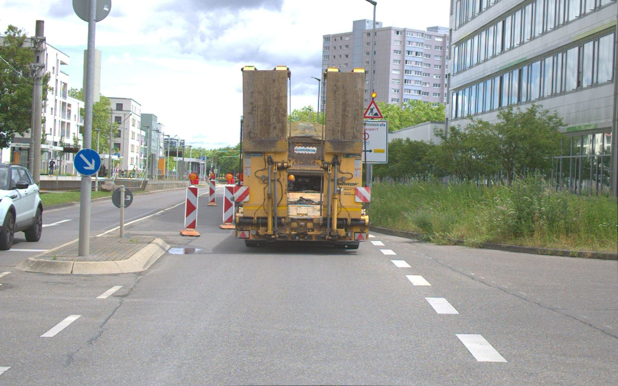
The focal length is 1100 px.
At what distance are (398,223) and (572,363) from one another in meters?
20.4

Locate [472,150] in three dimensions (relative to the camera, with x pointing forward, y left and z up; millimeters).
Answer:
(43188, -6485, 1510)

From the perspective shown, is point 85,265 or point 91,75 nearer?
point 85,265

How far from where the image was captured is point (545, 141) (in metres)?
33.3

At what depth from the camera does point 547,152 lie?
35588 millimetres

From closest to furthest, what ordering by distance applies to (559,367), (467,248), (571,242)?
(559,367) < (571,242) < (467,248)

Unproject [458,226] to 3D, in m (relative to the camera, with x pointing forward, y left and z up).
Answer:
(25.22, -3.47, -0.84)

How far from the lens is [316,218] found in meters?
20.7

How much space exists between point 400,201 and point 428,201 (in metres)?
3.17

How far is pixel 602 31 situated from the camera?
155ft

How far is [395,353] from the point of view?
9544mm

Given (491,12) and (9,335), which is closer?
(9,335)

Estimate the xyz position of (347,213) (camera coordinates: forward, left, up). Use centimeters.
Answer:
(2034, -75, -44)

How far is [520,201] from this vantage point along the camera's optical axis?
82.7ft

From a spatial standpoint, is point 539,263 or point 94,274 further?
point 539,263

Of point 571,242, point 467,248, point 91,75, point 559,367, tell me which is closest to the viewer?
point 559,367

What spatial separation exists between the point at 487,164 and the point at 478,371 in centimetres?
3430

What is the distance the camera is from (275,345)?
32.3 feet

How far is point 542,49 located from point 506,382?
51.6 metres

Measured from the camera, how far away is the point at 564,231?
22.1m

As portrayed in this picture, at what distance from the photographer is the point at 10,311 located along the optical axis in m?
11.8

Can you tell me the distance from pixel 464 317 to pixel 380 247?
11.8 meters

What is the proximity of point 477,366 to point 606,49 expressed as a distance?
4045cm
